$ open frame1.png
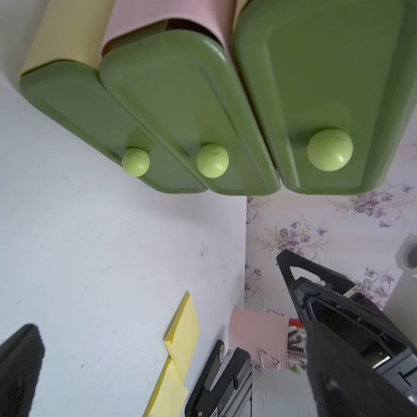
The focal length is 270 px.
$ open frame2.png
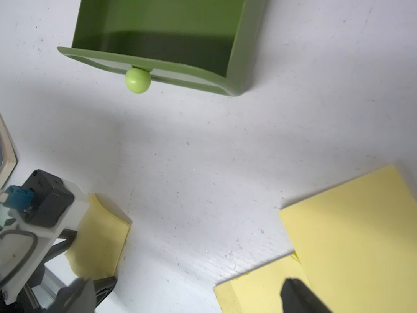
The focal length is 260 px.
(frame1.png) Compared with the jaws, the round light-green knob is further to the right in the image.
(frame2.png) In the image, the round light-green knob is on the left.
